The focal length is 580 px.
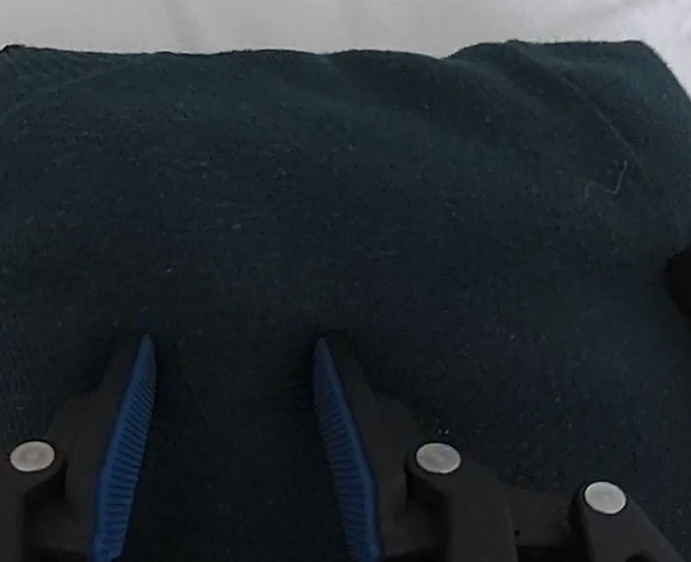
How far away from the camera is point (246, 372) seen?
105mm

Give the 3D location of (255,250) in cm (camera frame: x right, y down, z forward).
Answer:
(-1.8, -0.6, 11.0)

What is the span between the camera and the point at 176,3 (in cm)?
17.7

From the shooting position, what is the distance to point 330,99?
0.133 m

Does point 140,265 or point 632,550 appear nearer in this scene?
point 632,550

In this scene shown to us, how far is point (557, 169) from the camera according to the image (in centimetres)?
14.0

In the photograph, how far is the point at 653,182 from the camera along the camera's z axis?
0.152 meters

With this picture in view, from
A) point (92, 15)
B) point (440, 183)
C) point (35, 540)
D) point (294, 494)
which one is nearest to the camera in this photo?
point (35, 540)

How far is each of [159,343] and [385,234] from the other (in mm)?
50

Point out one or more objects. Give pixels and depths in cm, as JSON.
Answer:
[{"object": "dark green knitted garment", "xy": [278, 192], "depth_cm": 11.5}]

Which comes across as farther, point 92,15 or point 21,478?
point 92,15

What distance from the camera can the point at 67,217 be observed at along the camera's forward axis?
10.5 cm

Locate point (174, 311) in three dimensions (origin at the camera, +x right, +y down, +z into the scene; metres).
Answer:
(-0.032, 0.006, 0.104)

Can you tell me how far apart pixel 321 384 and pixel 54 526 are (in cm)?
5.3

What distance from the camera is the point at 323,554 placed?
98 mm

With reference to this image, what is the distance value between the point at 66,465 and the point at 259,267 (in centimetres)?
5.3

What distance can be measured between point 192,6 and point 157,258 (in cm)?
11.7

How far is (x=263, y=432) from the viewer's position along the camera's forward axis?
0.339 feet
